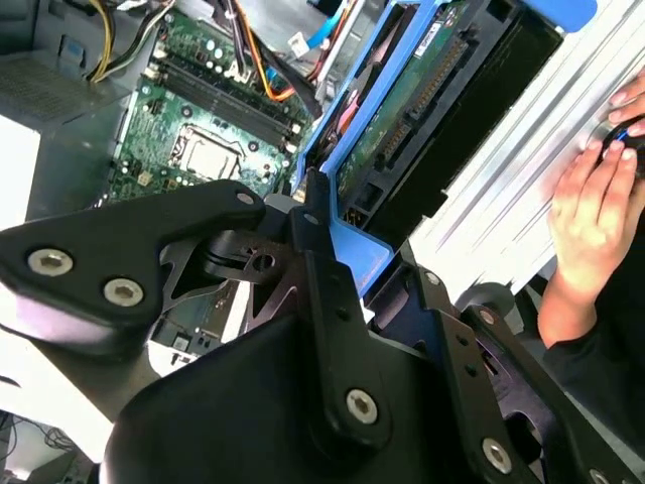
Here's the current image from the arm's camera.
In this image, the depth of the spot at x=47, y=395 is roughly 6.5 cm.
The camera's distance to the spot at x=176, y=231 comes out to 8.5 cm.
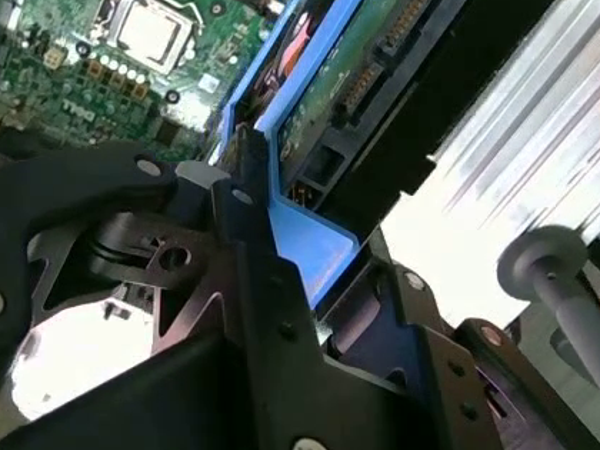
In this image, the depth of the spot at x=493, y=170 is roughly 49.7 cm.
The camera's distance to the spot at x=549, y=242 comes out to 52.8 cm.
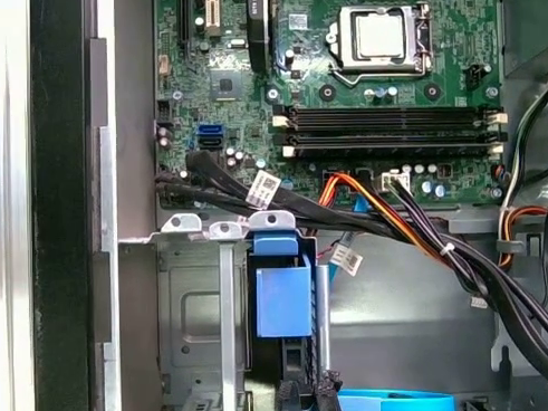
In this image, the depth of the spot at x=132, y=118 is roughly 25.0 cm.
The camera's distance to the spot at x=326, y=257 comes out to 27.3 cm.
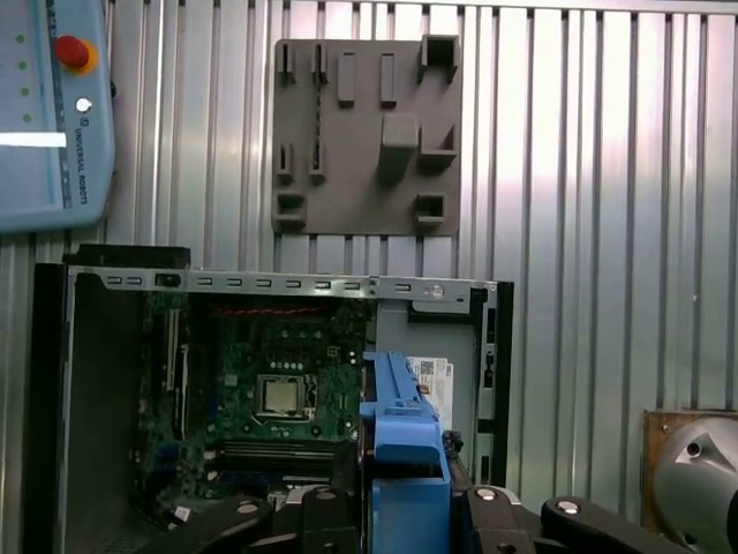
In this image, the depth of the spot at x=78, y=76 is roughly 47.1 cm.
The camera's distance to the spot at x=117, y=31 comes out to 51.1 cm.
